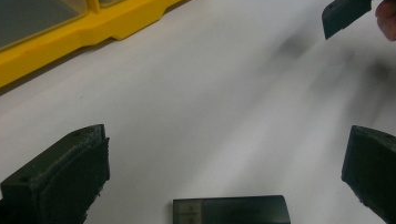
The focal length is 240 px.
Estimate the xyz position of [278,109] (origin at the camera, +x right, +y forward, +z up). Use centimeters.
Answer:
(6.3, 18.4, 0.2)

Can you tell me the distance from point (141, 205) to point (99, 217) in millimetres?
21

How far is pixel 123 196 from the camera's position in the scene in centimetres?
13.1

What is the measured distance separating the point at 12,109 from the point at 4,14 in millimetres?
56

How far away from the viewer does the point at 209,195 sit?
0.137 meters

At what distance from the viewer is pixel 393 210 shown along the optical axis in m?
0.066

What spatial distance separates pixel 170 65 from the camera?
198 millimetres

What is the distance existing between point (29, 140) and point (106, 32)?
0.095m

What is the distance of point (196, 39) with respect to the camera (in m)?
0.224

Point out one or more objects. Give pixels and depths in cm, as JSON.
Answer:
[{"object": "dark USB stick", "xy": [231, 213], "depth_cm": 12.3}]

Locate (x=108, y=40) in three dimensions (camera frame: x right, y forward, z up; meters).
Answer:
(-0.076, 0.207, 0.060)

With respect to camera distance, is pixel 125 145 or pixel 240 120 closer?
pixel 125 145

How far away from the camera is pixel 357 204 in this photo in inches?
5.69

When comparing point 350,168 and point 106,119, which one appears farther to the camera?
point 106,119

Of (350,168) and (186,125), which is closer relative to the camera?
(350,168)

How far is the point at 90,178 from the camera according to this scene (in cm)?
7.4

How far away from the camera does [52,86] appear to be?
16.9 cm

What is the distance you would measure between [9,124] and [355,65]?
0.286 metres
